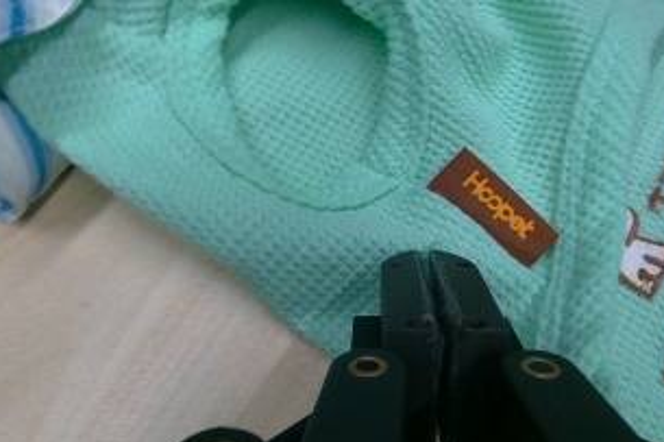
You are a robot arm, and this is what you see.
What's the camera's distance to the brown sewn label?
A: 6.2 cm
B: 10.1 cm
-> B
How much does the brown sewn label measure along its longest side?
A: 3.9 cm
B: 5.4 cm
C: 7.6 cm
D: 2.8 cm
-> D
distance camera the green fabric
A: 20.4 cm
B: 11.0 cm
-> B
